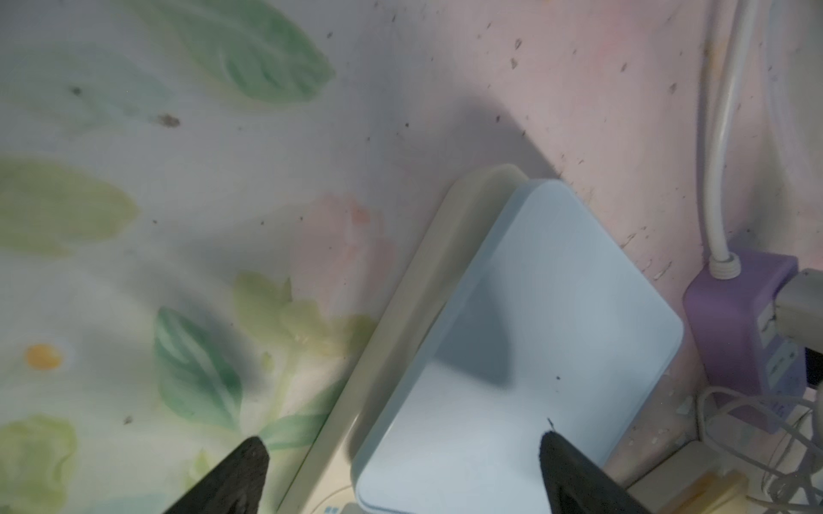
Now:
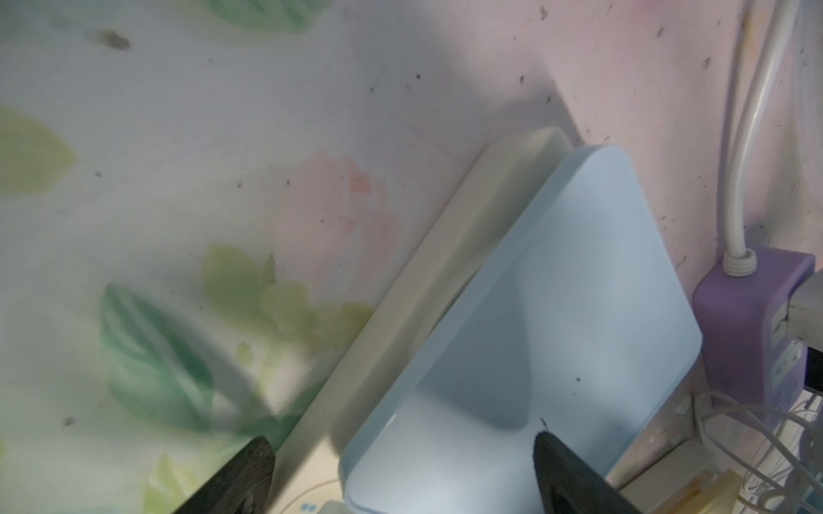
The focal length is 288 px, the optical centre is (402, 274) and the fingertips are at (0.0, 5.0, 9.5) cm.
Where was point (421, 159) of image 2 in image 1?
[411, 192]
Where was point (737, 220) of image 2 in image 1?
[717, 226]
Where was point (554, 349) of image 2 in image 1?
[534, 351]
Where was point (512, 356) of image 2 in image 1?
[495, 357]
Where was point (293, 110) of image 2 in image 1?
[304, 161]
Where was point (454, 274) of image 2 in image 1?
[442, 288]
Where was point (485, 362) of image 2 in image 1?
[470, 363]
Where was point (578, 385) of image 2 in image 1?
[560, 383]
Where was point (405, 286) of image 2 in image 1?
[402, 300]
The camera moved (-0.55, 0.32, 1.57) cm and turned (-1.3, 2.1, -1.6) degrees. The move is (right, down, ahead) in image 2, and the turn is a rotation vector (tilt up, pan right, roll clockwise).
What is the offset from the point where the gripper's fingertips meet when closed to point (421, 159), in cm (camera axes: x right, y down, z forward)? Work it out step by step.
Match in image 1: (411, 192)
Lens distortion: small
Corrected for the turn = (411, 192) rotated by (1.3, -2.1, 1.6) degrees = (403, 185)
Shift in y = 185 - 159 = 26 px
Pixels from centre = 185 - 274 = -89 px
Depth = (focal length * move down - pixels from centre * move ahead) / shift = (288 * 0.32 - (-89) * 1.57) / 26 = (92.16 - (-139.73)) / 26 = 231.89 / 26 = 8.9 cm
Right of the camera ≈ 0.6 cm
Down from the camera ≈ -3.3 cm
From the fingertips = (right, down, depth) - fingertips = (0.6, -3.3, 8.9) - (0.0, 5.0, 9.5) = (0.6, -8.3, -0.6) cm
Between the fingers? no
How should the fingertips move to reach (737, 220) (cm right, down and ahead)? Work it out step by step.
Match in image 1: (717, 226)
Lens distortion: small
Corrected for the turn = (717, 226) rotated by (1.3, -2.1, 1.6) degrees = (697, 230)
Shift in x = 697 - 737 = -40 px
Pixels from centre = 697 - 402 = 295 px
Depth = (focal length * move right - pixels from centre * move ahead) / shift = (288 * (-0.55) - 295 * 1.57) / (-40) = (-158.4 - 463.15) / (-40) = -621.55 / (-40) = 15.5 cm
Right of the camera = (x - centre x) * depth / focal length = (737 - 402) * 15.5 / 288 = 18.0 cm
Down from the camera = (y - centre y) * depth / focal length = (220 - 274) * 15.5 / 288 = -2.9 cm
From the fingertips = (right, down, depth) - fingertips = (18.0, -2.9, 15.5) - (0.0, 5.0, 9.5) = (18.0, -7.9, 6.0) cm
Between the fingers? no
